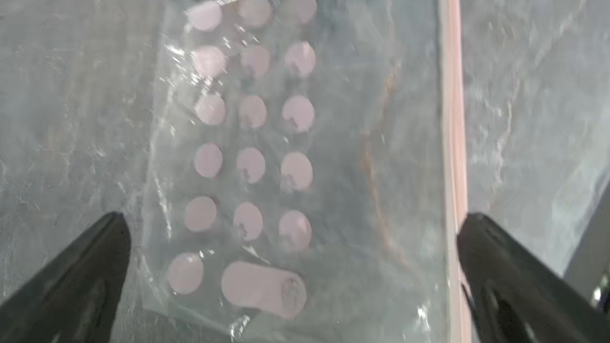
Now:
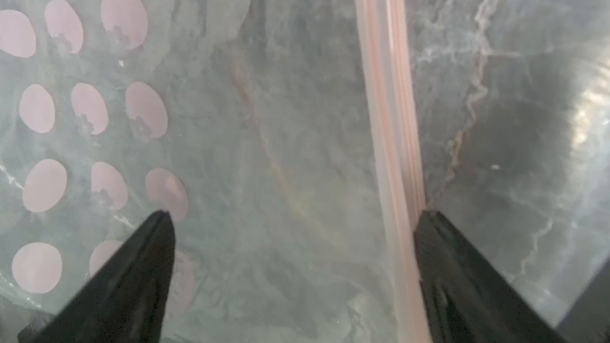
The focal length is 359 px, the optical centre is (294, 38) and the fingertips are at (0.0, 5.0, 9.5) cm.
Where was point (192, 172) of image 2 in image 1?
[319, 215]
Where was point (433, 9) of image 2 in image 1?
[477, 138]
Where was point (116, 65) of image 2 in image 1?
[282, 140]
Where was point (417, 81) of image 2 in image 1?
[468, 172]
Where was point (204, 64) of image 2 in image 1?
[345, 148]
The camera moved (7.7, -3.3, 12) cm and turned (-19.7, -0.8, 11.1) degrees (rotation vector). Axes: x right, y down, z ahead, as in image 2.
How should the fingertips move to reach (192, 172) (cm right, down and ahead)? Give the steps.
Same point in image 1: (319, 215)
Lens distortion: small
Corrected for the turn = (319, 215) rotated by (19.7, 0.8, -11.1) degrees = (341, 72)
Shift in x = 341 - 192 = 149 px
Pixels from centre = 341 - 294 = 47 px
Depth = (focal length * move right - pixels from centre * move ahead) / shift = (359 * 7.7 - 47 * 12) / 149 = (2764.3 - 564) / 149 = 2200.3 / 149 = 14.8 cm
Right of the camera ~ -4.2 cm
Down from the camera ~ 5.2 cm
From the fingertips = (right, down, depth) - fingertips = (-4.2, 5.2, 14.8) - (0.0, 5.0, 9.5) = (-4.2, 0.2, 5.3) cm
Would closing now pinch that exact spot? no
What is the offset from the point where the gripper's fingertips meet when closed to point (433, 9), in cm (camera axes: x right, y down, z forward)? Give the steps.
Same point in image 1: (477, 138)
Lens distortion: small
Corrected for the turn = (477, 138) rotated by (19.7, 0.8, -11.1) degrees = (484, -24)
Shift in x = 484 - 433 = 51 px
Pixels from centre = 484 - 294 = 190 px
Depth = (focal length * move right - pixels from centre * move ahead) / shift = (359 * 7.7 - 190 * 12) / 51 = (2764.3 - 2280) / 51 = 484.3 / 51 = 9.5 cm
Right of the camera = (x - centre x) * depth / focal length = (433 - 294) * 9.5 / 359 = 3.7 cm
Down from the camera = (y - centre y) * depth / focal length = (9 - 38) * 9.5 / 359 = -0.8 cm
From the fingertips = (right, down, depth) - fingertips = (3.7, -0.8, 9.5) - (0.0, 5.0, 9.5) = (3.7, -5.8, 0.0) cm
Would closing now pinch that exact spot? no
